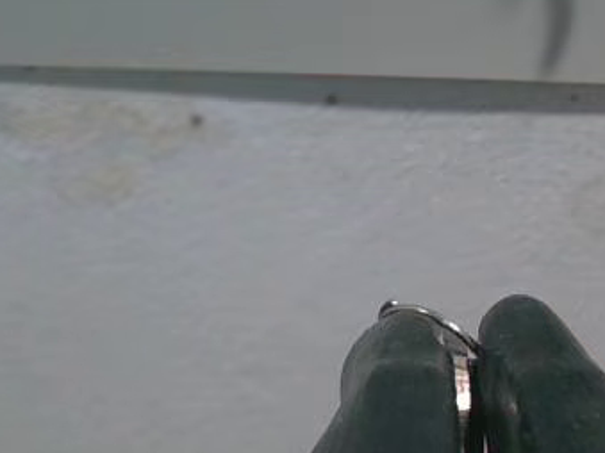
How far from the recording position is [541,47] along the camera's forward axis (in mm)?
243

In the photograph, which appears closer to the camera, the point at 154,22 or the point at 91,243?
the point at 154,22

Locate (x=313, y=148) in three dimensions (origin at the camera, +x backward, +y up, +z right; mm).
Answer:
(-286, 29, 5)

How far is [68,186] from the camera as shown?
1.072 feet

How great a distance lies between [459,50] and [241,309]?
147mm

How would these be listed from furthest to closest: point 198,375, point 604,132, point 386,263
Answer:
point 198,375
point 386,263
point 604,132

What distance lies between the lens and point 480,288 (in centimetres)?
28.7

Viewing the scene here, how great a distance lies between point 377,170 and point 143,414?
0.181 meters

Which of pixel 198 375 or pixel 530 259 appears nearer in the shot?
pixel 530 259

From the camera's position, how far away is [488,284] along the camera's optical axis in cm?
28.6

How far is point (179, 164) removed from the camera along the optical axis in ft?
1.007

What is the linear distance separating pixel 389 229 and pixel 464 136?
0.159 feet

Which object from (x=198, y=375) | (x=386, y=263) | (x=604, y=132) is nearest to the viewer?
(x=604, y=132)

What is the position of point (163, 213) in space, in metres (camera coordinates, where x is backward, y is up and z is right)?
(-0.318, 0.005, -0.058)

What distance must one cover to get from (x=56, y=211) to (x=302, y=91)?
0.420 ft

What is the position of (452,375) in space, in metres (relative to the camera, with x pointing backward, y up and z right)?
(-0.077, -0.016, 0.016)

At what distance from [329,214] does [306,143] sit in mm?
30

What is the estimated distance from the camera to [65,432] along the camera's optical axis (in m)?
0.389

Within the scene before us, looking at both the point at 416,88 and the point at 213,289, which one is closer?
the point at 416,88

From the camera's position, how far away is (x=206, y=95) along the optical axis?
29.1 centimetres

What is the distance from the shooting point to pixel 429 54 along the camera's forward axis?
256 mm

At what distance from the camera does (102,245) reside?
0.334m

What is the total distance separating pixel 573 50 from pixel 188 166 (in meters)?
0.155
